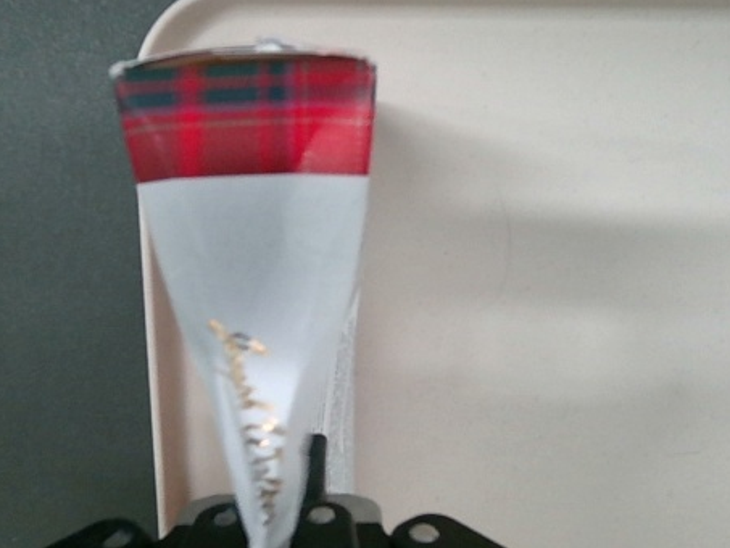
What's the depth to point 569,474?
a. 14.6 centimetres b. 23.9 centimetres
b.
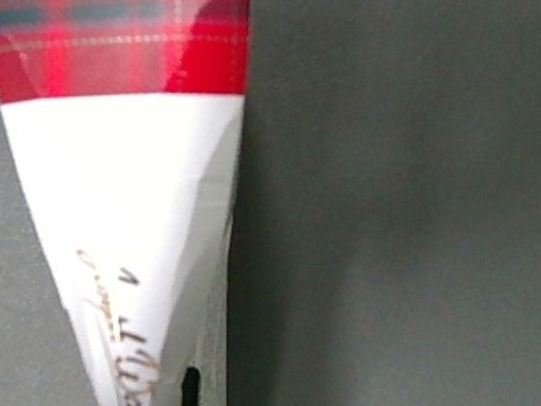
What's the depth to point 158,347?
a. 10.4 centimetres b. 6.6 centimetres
a.
